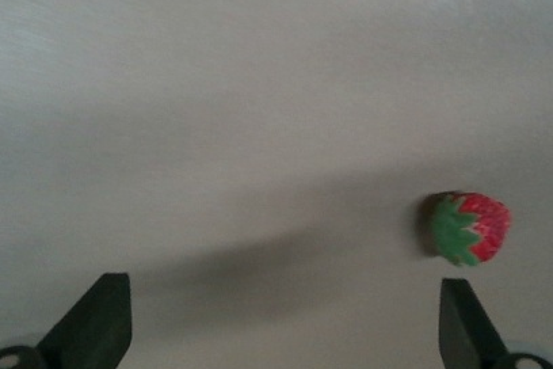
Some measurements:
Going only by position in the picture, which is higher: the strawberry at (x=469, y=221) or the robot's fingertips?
In the picture, the strawberry at (x=469, y=221) appears higher than the robot's fingertips.
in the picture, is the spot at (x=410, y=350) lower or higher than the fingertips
In the picture, the spot at (x=410, y=350) appears lower than the fingertips.
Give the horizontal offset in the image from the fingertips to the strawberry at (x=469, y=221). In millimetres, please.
The left/right displacement of the strawberry at (x=469, y=221) relative to the tool tip is 73 mm to the right.
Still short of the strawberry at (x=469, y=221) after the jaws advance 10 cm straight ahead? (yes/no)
No.
